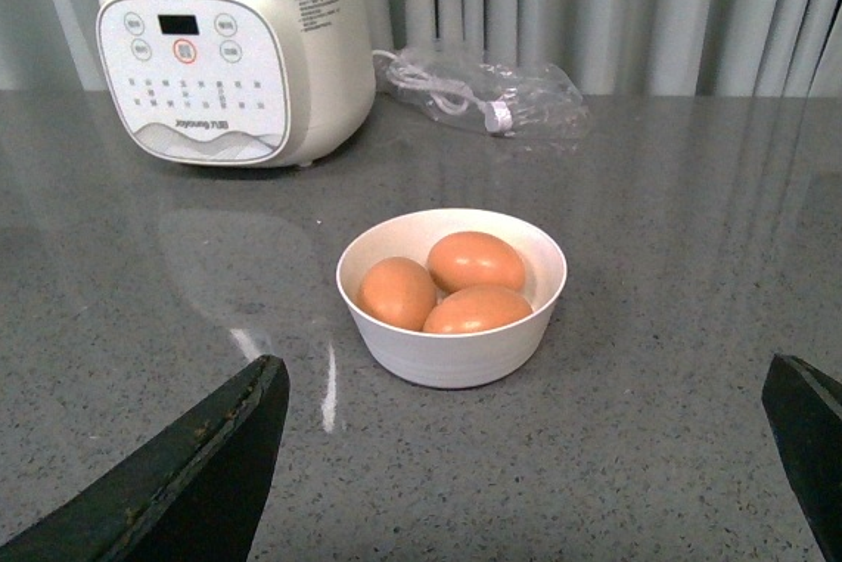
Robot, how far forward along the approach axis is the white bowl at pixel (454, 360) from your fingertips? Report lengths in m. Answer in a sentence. The gripper's remaining advance to be level with the white bowl at pixel (454, 360) is 0.132 metres.
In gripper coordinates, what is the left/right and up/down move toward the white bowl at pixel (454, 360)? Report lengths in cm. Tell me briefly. The gripper should go 1.4 centimetres left and 11.5 centimetres down.
